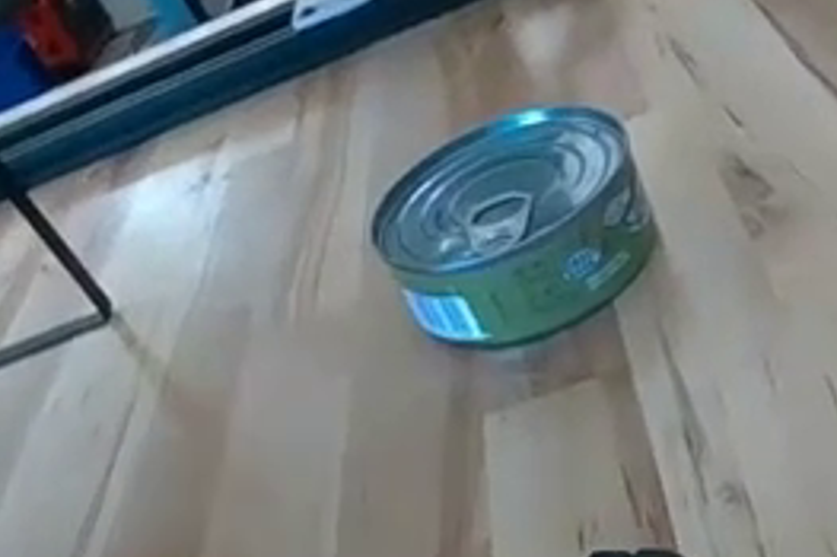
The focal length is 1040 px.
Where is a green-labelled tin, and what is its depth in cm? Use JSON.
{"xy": [517, 221], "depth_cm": 30.3}
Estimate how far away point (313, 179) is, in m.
0.458
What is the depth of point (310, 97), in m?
0.539
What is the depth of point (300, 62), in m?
0.566
